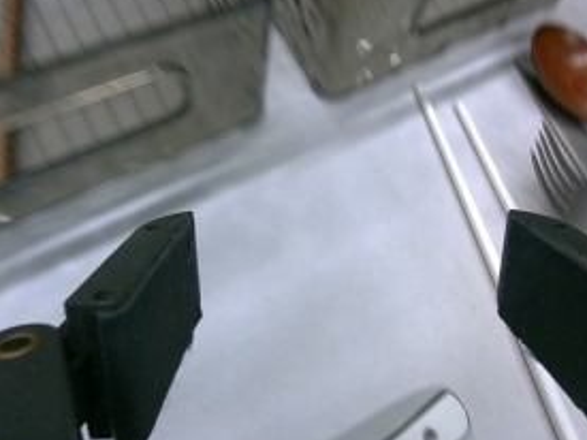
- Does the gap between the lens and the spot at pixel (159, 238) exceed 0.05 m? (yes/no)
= Yes
